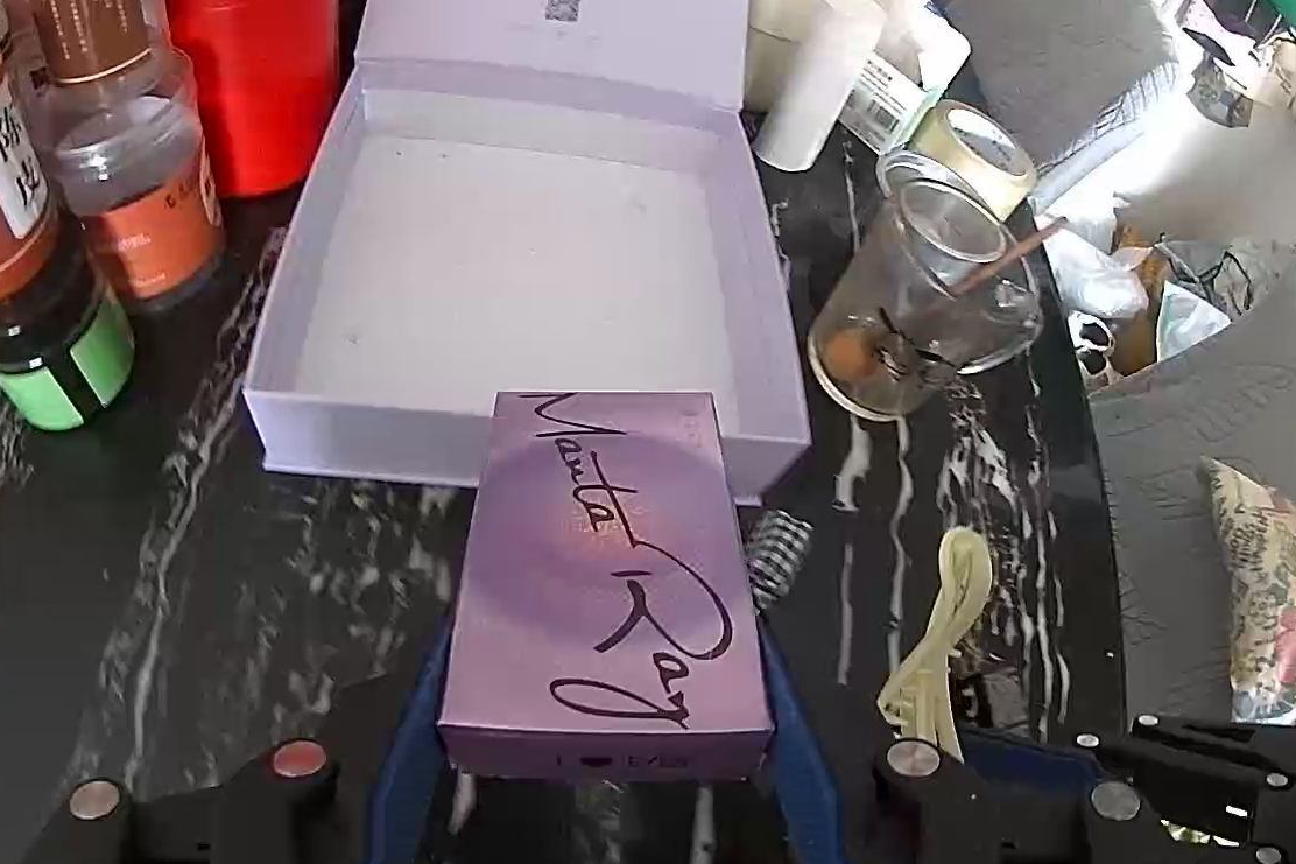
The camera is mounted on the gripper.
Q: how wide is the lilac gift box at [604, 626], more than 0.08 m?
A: No
